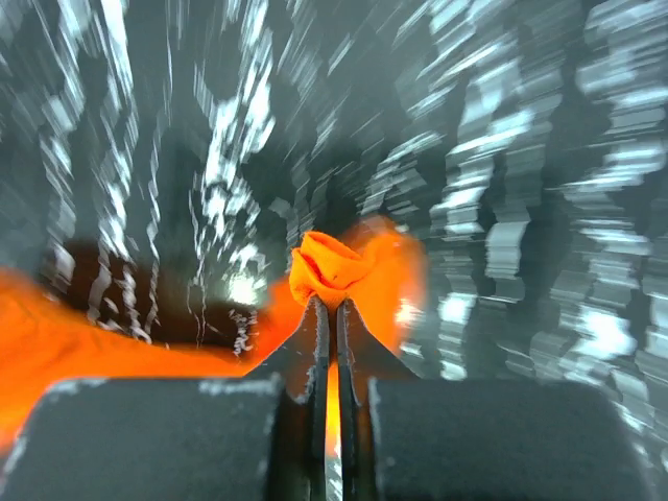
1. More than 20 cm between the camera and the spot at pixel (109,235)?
Yes
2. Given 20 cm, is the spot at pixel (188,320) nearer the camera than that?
No
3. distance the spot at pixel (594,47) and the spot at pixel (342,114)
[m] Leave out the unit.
0.215
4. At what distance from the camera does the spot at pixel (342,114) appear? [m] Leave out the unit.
0.355
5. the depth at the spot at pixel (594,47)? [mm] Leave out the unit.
335
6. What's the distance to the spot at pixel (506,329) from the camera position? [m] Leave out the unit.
0.347
